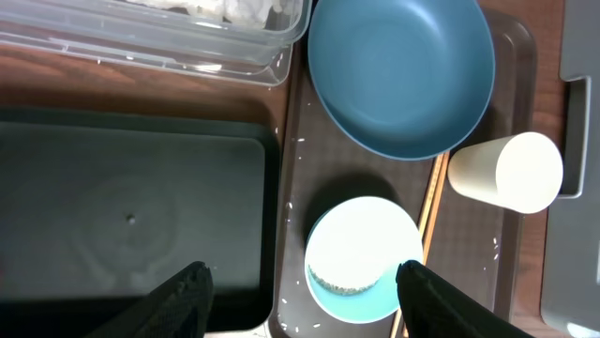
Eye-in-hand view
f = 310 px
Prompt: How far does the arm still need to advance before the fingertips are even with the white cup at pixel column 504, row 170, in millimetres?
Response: 176

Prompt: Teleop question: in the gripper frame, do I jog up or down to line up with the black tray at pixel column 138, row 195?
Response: down

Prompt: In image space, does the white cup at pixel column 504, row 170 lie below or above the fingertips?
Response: above

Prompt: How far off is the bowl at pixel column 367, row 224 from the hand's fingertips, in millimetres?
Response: 241

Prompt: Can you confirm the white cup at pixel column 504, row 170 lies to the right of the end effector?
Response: yes

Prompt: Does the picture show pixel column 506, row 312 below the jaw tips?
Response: yes

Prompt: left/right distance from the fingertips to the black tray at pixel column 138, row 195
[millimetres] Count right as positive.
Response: -154

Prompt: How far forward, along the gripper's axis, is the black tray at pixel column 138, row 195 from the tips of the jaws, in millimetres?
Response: 174

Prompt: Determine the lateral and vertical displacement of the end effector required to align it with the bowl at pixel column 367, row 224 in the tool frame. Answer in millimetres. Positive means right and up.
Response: [70, -123]

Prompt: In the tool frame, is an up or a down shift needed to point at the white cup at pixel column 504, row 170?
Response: down

